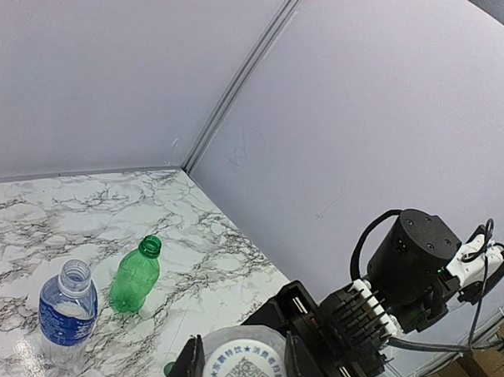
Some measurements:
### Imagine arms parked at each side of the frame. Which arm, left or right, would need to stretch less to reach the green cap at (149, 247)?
Left.

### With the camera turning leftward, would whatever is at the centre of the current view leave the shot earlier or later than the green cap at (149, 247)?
Earlier.

